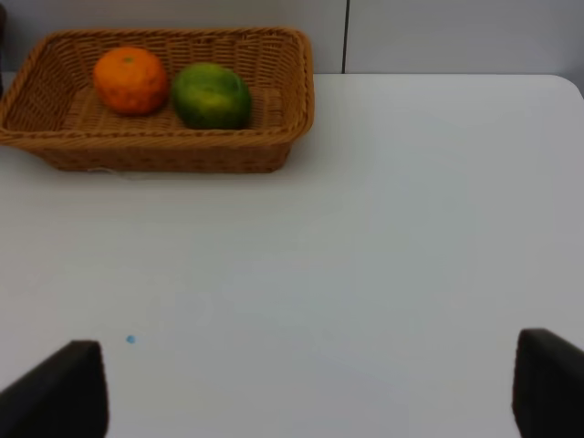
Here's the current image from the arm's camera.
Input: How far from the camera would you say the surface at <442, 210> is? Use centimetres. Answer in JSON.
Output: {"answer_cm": 51}
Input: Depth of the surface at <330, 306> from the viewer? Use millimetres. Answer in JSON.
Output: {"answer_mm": 440}
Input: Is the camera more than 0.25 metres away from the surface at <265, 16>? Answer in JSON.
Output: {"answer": true}
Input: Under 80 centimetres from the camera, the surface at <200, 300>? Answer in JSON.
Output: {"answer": true}
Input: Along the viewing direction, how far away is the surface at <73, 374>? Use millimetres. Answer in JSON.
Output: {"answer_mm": 104}
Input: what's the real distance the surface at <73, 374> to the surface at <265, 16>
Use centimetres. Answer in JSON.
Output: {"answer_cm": 56}
